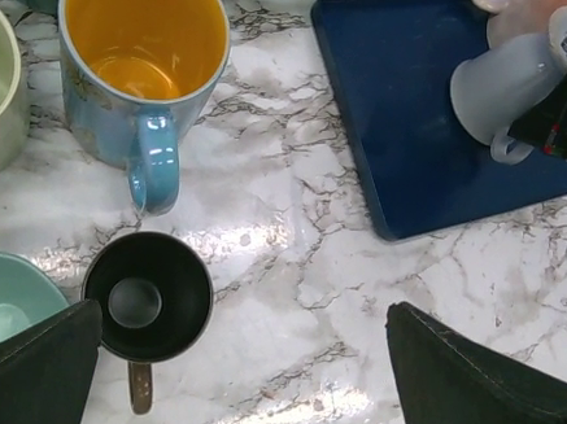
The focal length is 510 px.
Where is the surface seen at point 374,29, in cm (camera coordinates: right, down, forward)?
(7.8, -15.7, 45.3)

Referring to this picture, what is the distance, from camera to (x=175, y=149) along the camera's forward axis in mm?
262

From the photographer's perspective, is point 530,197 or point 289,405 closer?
point 289,405

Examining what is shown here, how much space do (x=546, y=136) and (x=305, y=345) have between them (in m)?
0.24

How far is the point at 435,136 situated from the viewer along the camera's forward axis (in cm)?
45.4

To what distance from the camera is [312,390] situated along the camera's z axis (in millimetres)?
368

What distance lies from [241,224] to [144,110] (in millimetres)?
140

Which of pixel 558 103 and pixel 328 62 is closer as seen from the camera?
pixel 558 103

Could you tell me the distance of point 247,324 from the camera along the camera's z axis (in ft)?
1.18

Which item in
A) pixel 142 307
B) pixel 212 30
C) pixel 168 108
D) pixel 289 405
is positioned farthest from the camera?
pixel 289 405

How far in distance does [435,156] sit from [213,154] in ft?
0.65

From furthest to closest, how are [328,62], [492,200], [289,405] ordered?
[492,200]
[328,62]
[289,405]

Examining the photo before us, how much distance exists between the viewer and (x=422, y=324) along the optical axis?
4.72 inches

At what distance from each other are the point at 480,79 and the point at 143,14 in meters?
0.28

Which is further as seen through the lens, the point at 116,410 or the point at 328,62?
the point at 328,62

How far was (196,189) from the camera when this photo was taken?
36.6 cm

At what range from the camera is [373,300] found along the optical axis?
40.2cm

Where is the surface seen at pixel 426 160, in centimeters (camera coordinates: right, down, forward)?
(12.2, -4.4, 44.5)

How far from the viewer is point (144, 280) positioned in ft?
1.08

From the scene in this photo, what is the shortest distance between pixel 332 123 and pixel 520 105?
0.15m

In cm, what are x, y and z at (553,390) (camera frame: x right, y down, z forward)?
(4.4, 2.9, 8.1)

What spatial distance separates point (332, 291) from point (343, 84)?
16.4cm

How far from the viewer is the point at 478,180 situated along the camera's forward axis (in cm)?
46.3
